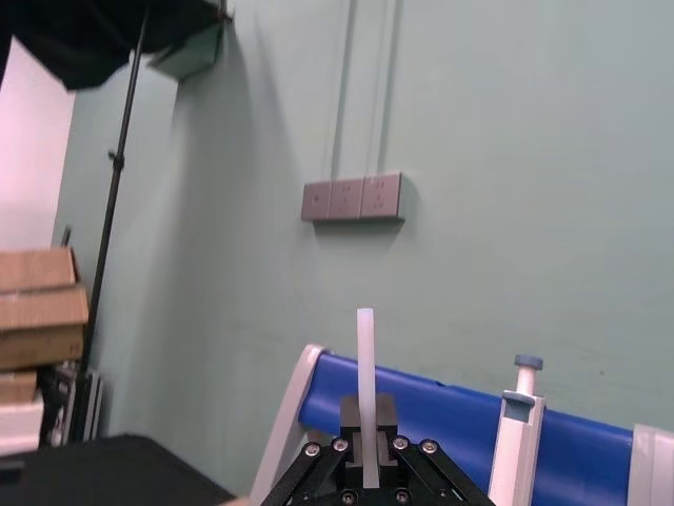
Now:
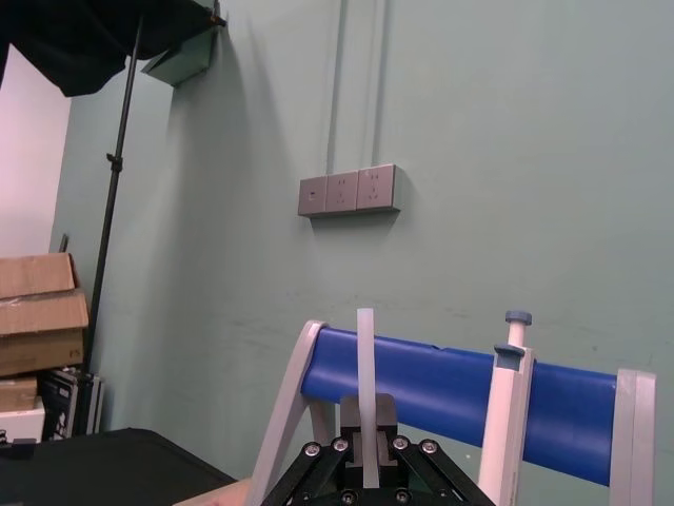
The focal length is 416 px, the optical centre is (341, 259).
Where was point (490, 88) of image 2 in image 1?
[501, 97]
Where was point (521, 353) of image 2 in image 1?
[531, 403]
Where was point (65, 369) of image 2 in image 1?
[65, 364]
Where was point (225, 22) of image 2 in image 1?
[232, 19]
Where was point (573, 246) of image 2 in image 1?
[582, 265]
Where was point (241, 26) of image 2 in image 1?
[248, 23]
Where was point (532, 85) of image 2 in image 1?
[544, 97]
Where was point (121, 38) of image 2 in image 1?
[125, 33]
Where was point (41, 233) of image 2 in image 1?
[43, 226]
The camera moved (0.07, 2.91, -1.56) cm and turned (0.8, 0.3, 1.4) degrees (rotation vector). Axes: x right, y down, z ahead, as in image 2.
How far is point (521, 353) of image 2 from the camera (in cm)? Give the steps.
Same point in image 1: (531, 403)
Lens distortion: small
Without the rotation = (531, 403) rotated by (-0.8, -0.3, -1.4) degrees = (533, 404)
Disparity in y = 404 - 353 = 51 px
Pixels from centre = 404 - 259 = 145 px
Depth = (focal length × move down - pixels from centre × move ahead) / disparity = (416 × 2.91 - 145 × (-1.56)) / 51 = (1210.56 - (-226.2)) / 51 = 1436.76 / 51 = 28.2 cm
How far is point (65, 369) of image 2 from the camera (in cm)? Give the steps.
Same point in image 1: (65, 364)
Lens distortion: small
Without the rotation = (65, 364) rotated by (-0.8, -0.3, -1.4) degrees = (64, 377)
Disparity in y = 377 - 369 = 8 px, too small to triangulate
Depth by eye ≈ 165.4 cm
